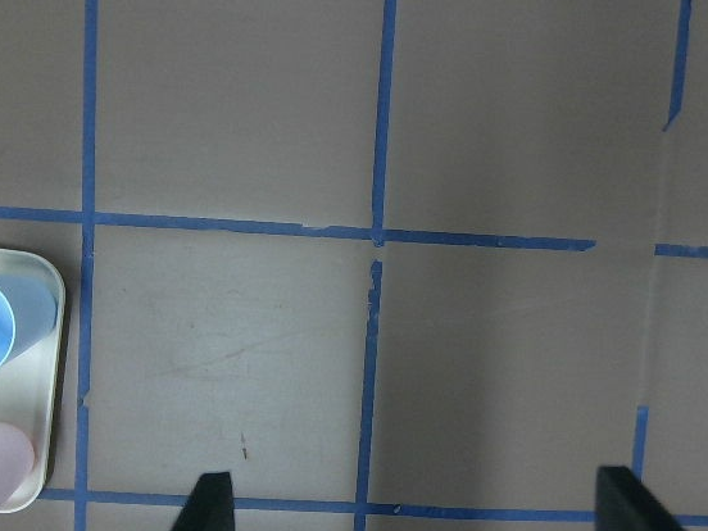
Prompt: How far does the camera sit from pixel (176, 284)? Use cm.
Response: ~50.3 cm

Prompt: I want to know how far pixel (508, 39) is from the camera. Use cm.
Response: ~48.9 cm

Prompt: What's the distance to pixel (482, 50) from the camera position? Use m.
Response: ~0.490 m

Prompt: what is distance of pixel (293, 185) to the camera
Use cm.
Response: ~49.7 cm

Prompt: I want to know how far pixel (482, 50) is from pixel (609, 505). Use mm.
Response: ~426 mm

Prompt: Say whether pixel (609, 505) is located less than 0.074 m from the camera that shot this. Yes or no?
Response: no

